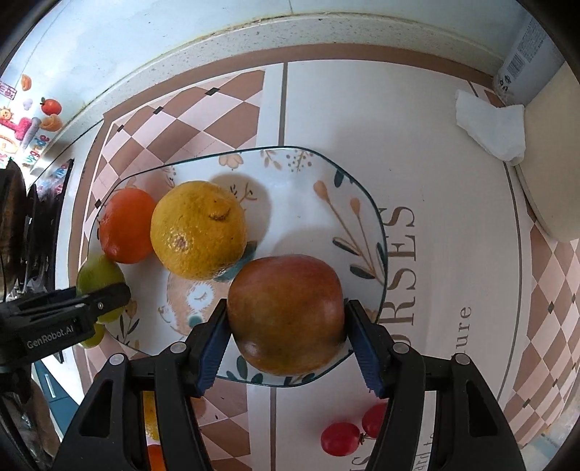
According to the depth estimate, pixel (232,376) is 0.13 metres from the camera.
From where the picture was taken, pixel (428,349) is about 0.13 metres away.
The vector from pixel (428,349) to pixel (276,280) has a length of 0.13 metres.
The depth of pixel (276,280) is 0.09 metres.
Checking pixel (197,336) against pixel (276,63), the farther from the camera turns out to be pixel (276,63).
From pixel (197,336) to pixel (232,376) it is 0.07 metres.
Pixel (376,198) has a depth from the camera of 0.15 metres.
